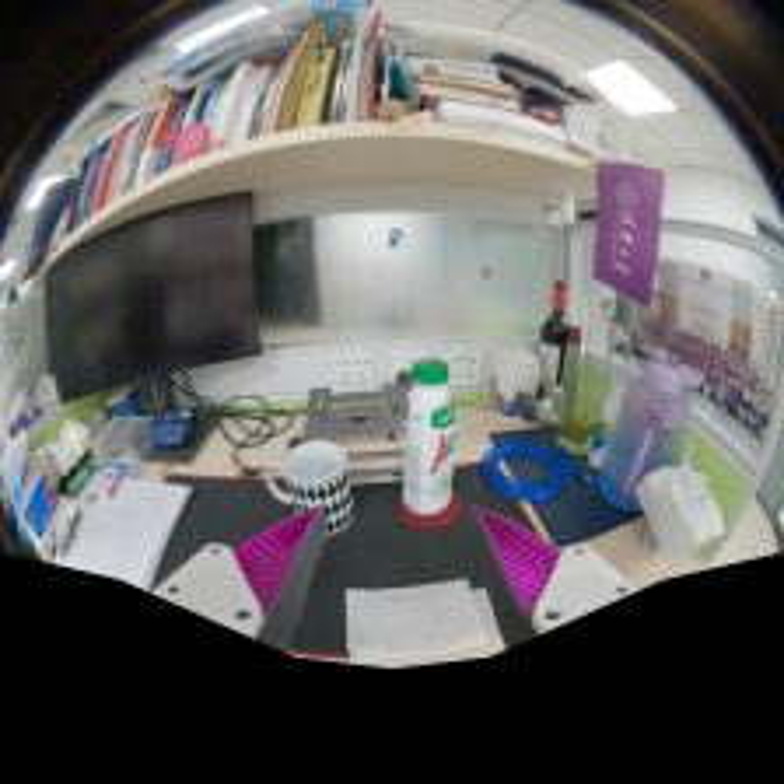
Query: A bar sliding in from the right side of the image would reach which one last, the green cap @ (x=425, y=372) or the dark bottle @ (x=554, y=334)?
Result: the green cap
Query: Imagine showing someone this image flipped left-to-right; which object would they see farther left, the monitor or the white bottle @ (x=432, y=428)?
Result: the white bottle
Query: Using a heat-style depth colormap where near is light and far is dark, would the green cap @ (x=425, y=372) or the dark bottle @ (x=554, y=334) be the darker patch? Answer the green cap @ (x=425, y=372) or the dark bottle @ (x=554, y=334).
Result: the dark bottle
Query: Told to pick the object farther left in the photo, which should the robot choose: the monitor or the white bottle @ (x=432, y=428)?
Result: the monitor
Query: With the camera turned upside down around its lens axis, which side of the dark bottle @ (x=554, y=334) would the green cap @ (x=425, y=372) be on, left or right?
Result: right
